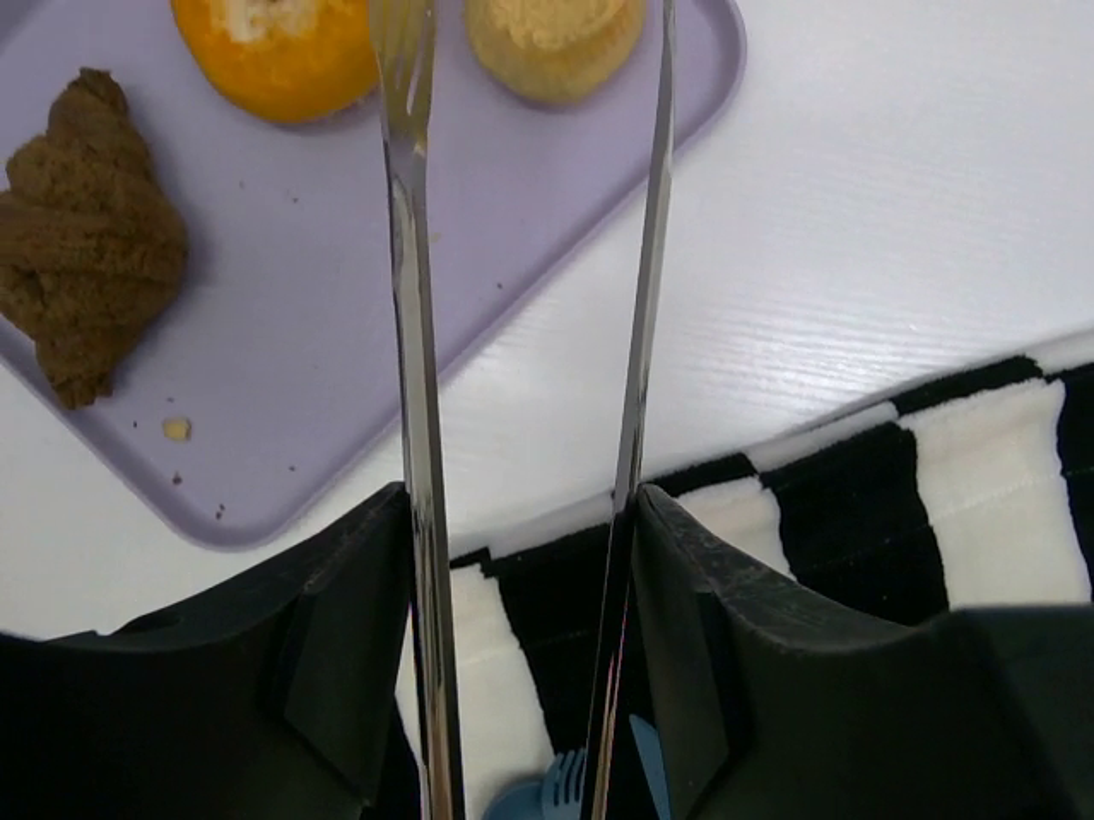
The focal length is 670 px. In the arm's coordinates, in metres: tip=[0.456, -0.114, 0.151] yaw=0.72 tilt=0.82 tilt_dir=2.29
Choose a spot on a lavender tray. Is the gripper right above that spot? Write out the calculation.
Lavender tray: at (270, 354)
Spot straight below the gripper: (539, 436)
Error right in the image: about -0.113 m
Error up in the image: about 0.035 m
Image right, in the arm's axes = (cos(yaw), sin(yaw)) = (cos(0.72), sin(0.72)) = (0.752, 0.659)
Image up, in the arm's axes = (-sin(yaw), cos(yaw)) = (-0.659, 0.752)
Move = error right * image right + error up * image up = -0.113 * (0.752, 0.659) + 0.035 * (-0.659, 0.752) = (-0.108, -0.048) m
Goal = tip + move = (0.456, -0.114) + (-0.108, -0.048) = (0.348, -0.162) m
Length of the move = sqrt((-0.108)^2 + (-0.048)^2) = 0.118 m
Lined up (within 0.02 m)? 0.118 >= 0.02, so no
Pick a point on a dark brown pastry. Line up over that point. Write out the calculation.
Dark brown pastry: at (93, 238)
Spot straight below the gripper: (539, 436)
Error right in the image: about -0.152 m
Error up in the image: about 0.075 m
Image right, in the arm's axes = (cos(yaw), sin(yaw)) = (cos(0.72), sin(0.72)) = (0.752, 0.659)
Image up, in the arm's axes = (-sin(yaw), cos(yaw)) = (-0.659, 0.752)
Move = error right * image right + error up * image up = -0.152 * (0.752, 0.659) + 0.075 * (-0.659, 0.752) = (-0.164, -0.044) m
Goal = tip + move = (0.456, -0.114) + (-0.164, -0.044) = (0.292, -0.158) m
Length of the move = sqrt((-0.164)^2 + (-0.044)^2) = 0.170 m
Lined up before moving (within 0.02 m)? 0.170 >= 0.02, so no
